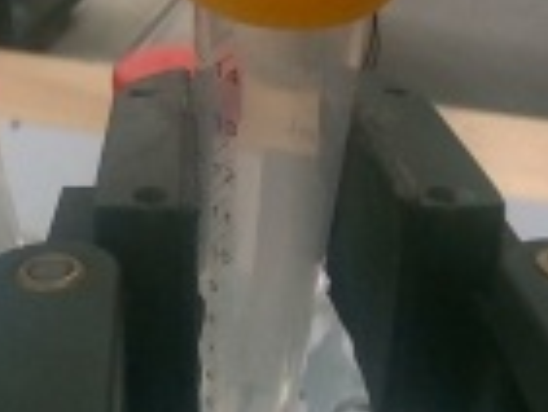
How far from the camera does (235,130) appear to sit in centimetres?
8.1

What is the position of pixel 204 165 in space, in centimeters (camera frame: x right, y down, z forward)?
(-0.7, -0.4, 8.6)

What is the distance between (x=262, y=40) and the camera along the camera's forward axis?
0.238ft

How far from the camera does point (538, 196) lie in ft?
1.28

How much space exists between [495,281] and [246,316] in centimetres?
3.1

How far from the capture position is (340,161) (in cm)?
8.8

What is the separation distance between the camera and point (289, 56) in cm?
7.4

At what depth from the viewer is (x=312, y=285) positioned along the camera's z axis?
0.326ft

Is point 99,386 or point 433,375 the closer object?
point 99,386

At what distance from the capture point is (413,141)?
0.09 meters

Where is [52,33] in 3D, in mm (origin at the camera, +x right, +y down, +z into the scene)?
(-533, -416, 1975)

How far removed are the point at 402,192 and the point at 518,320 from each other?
0.050ft

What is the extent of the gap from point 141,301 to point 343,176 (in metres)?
0.03

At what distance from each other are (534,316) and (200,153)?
0.04 m

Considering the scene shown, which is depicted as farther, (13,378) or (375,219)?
(375,219)

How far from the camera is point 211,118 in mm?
81

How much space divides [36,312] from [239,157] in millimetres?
26

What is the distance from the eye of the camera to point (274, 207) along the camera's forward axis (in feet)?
0.29

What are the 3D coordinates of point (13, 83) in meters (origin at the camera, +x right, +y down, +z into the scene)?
(-0.145, -0.068, 0.457)
